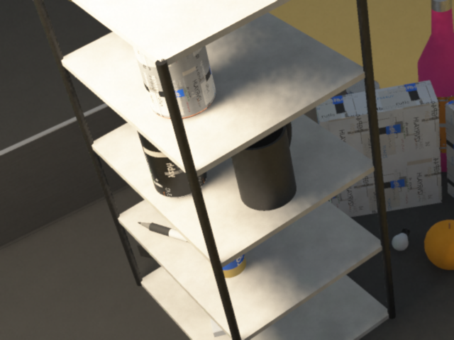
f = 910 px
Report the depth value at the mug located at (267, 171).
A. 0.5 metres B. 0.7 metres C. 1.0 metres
C

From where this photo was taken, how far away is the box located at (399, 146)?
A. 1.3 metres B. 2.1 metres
A

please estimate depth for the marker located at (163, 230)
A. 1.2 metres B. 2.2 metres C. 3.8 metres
A

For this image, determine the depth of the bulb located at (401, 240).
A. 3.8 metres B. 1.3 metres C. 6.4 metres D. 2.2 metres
B

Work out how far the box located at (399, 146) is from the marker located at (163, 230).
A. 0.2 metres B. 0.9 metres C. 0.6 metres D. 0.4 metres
D

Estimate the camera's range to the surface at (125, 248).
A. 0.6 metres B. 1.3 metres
B

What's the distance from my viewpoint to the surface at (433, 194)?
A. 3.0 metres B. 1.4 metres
B

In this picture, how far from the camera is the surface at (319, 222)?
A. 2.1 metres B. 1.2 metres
B

